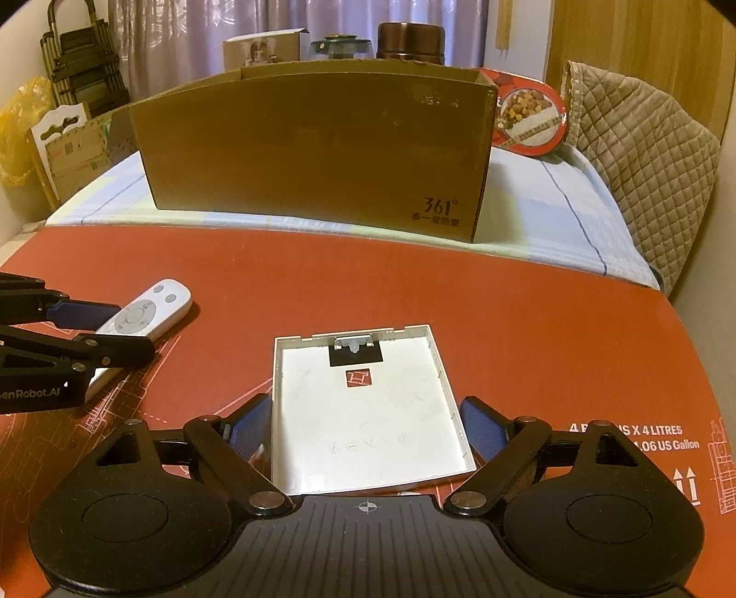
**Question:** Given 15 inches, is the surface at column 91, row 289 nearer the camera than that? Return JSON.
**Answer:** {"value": true}

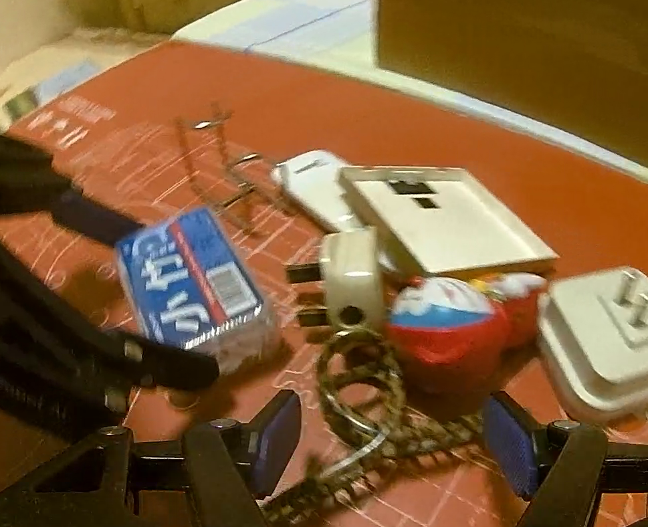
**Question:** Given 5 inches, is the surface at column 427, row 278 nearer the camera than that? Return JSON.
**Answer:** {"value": false}

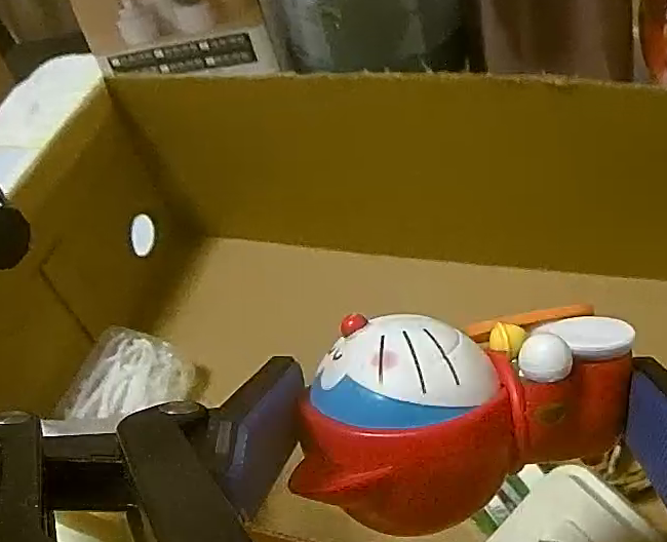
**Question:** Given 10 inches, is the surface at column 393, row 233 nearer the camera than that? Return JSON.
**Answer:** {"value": false}

